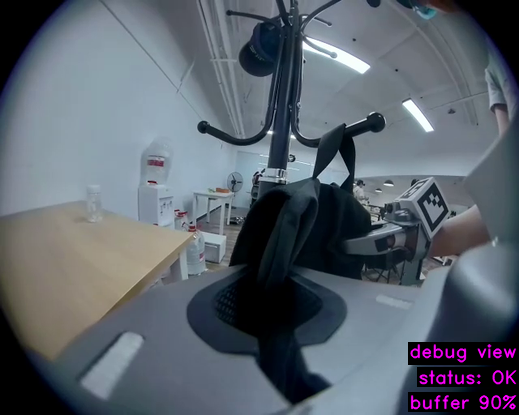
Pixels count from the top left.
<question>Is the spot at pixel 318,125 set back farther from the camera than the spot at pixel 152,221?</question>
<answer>yes</answer>
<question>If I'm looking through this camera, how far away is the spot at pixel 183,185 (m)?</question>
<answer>1.80</answer>
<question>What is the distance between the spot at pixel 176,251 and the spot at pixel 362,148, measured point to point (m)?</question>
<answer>6.59</answer>
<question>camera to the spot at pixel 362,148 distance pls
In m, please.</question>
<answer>4.15</answer>
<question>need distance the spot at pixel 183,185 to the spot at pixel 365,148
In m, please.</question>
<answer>6.50</answer>
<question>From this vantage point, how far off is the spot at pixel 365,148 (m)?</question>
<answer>4.00</answer>
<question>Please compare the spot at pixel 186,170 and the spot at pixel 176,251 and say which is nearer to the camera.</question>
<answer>spot at pixel 176,251</answer>
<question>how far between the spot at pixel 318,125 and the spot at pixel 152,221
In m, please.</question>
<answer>5.29</answer>
